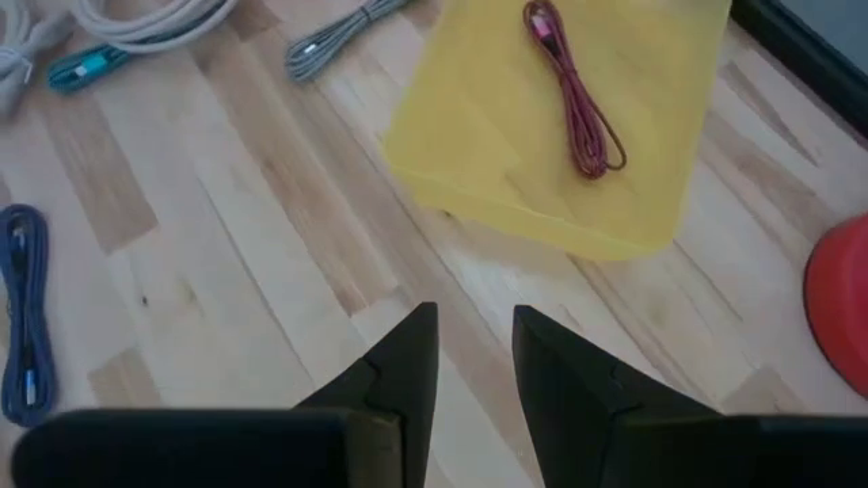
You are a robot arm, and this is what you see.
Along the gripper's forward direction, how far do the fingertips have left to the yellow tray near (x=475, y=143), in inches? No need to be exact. Approximately 10 inches.
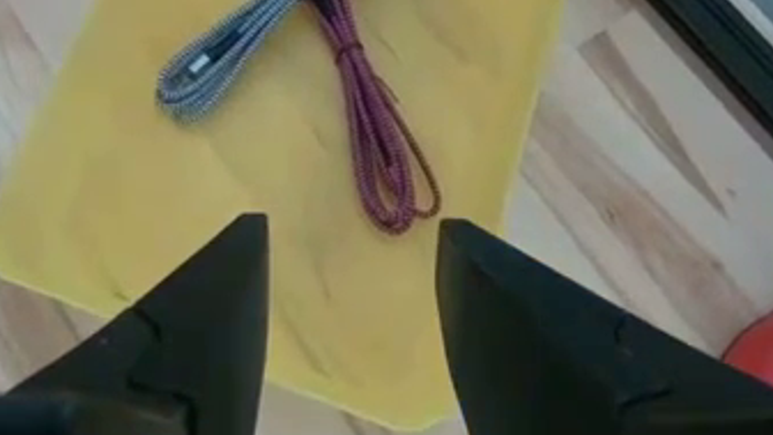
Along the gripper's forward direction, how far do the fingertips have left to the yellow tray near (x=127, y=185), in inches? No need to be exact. Approximately 9 inches.
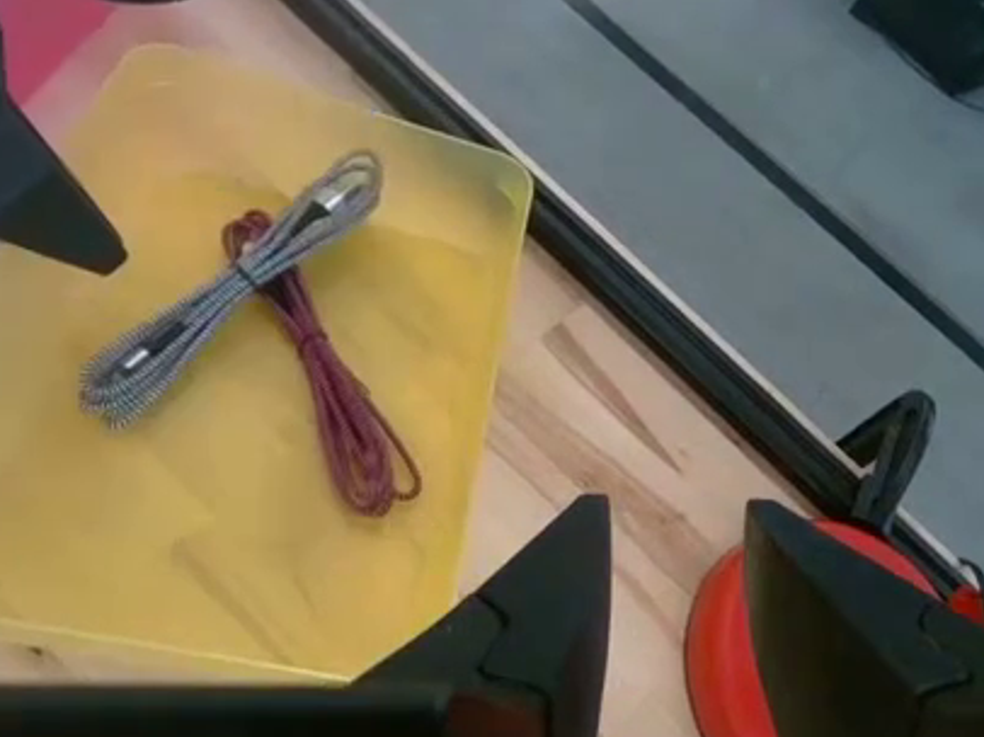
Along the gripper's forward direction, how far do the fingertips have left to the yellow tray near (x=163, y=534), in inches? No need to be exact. Approximately 7 inches.
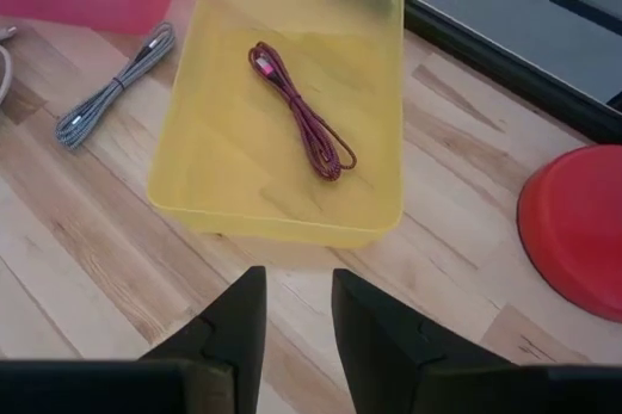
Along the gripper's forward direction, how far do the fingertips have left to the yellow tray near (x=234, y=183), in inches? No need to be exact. Approximately 10 inches.
